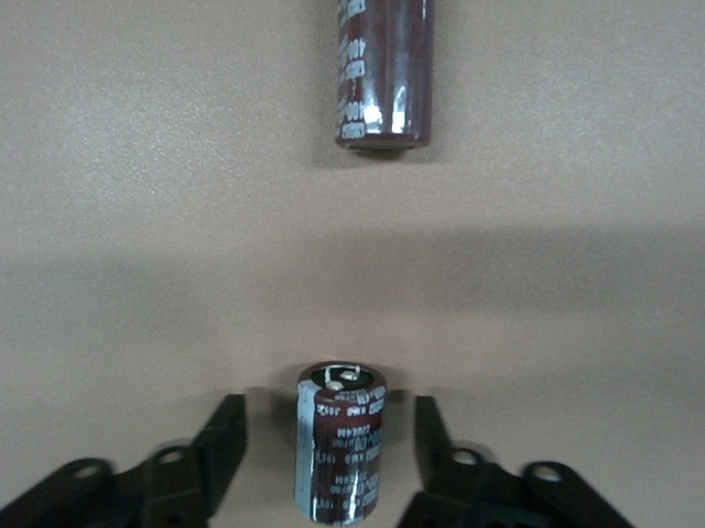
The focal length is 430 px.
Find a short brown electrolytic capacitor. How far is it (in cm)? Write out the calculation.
Location: (340, 455)
Edges: (297, 440), (380, 446)
Size in the image = sqrt((380 - 297)^2 + (446 - 440)^2) = 83 px
Real size ≈ 2.7 cm
Distance = focal length * real size / size in the image = 430 * 2.7 / 83 = 14.0 cm
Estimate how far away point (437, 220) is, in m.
0.150
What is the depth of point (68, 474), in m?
0.103
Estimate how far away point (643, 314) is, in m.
0.156
